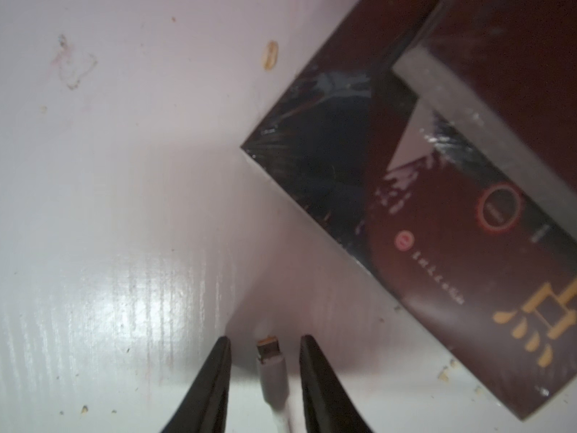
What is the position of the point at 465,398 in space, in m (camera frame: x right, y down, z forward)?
(0.078, 0.075, 0.119)

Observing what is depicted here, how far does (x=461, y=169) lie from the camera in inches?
3.23

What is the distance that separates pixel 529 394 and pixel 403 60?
0.407ft

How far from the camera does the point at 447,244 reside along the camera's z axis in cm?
8.8

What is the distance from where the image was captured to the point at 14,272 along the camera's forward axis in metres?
0.077

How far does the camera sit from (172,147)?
0.264 ft

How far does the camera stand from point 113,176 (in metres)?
0.078

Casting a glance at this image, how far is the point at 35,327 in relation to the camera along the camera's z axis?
0.082m

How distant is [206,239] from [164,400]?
66 millimetres

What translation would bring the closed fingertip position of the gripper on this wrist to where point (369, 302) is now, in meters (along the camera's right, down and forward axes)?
(0.042, -0.017, 0.008)

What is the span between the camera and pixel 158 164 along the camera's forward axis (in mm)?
80

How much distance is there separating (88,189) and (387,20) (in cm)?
10.7

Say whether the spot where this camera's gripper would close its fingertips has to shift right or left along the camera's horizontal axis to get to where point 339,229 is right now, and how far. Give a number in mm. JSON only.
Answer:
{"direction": "right", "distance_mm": 26}

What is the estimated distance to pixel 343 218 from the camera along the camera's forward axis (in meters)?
0.081

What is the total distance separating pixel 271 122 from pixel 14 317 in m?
0.114

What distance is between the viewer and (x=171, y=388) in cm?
9.6

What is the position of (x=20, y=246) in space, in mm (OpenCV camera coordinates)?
(-95, 10, 76)

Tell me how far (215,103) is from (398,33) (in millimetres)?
58

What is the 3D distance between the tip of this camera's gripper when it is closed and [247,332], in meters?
0.009

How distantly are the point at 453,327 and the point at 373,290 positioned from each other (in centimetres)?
2.8

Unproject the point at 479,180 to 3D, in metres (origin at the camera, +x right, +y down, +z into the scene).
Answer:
(0.059, -0.011, 0.083)

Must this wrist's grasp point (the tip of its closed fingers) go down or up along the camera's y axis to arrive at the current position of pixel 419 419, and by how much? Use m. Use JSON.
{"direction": "down", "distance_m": 0.035}
